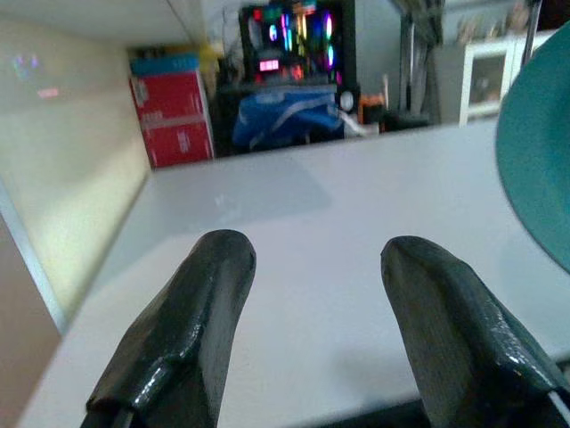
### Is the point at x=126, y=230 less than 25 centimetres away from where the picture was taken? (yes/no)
No.

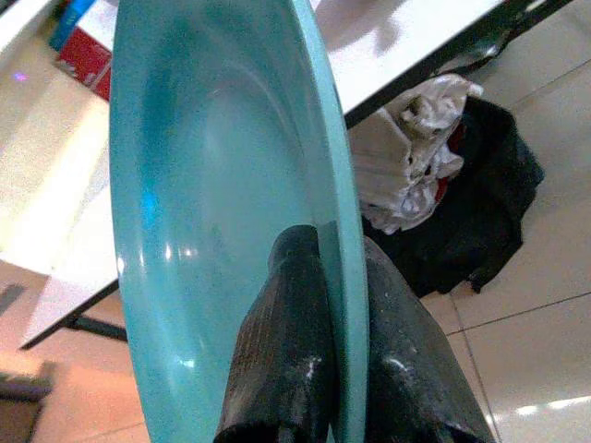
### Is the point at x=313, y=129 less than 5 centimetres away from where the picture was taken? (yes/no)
No.

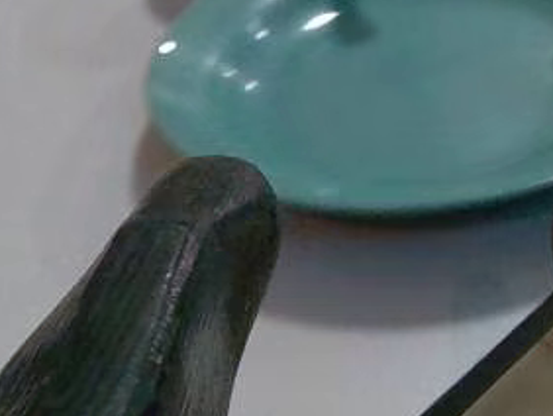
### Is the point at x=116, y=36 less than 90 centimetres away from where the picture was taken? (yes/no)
Yes.

